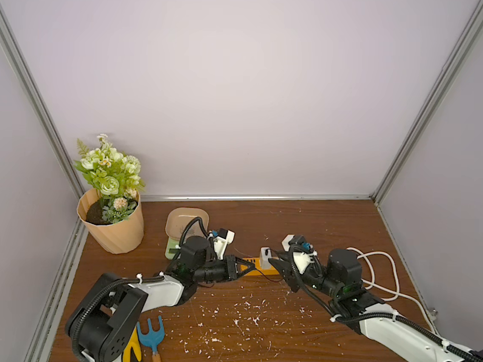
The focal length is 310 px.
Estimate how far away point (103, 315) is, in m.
0.520
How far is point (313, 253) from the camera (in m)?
0.676
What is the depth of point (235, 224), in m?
1.157
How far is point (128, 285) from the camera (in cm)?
55.2
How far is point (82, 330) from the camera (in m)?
0.501
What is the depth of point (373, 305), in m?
0.612
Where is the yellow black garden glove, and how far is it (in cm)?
(134, 347), 84.7 cm
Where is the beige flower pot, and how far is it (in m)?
(116, 221), 0.921 m
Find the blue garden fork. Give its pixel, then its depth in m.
(151, 337), 0.870 m
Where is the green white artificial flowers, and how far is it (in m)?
(115, 177), 0.920 m
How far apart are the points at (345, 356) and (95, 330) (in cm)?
68.3
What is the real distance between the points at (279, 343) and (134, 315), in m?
0.514
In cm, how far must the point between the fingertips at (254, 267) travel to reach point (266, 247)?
11.9
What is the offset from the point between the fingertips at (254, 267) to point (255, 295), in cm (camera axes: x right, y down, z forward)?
1.6, 10.0, 9.9
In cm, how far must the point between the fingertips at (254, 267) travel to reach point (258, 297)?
14.6
